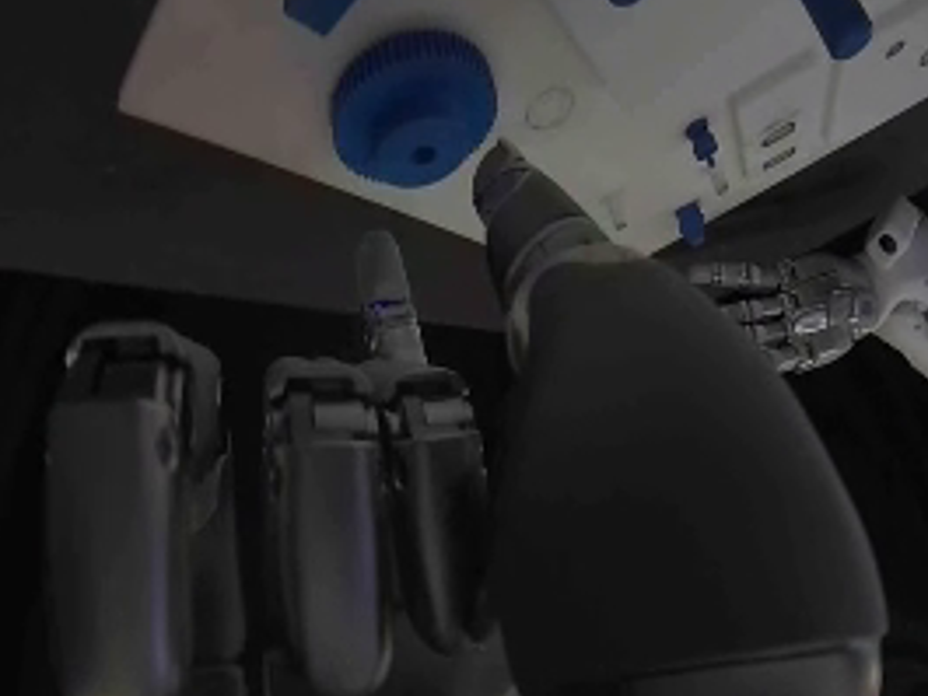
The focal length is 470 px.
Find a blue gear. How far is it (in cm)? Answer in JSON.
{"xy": [411, 106], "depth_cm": 14.5}
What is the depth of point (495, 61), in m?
0.16
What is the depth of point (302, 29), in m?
0.12
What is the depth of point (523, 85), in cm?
17.9
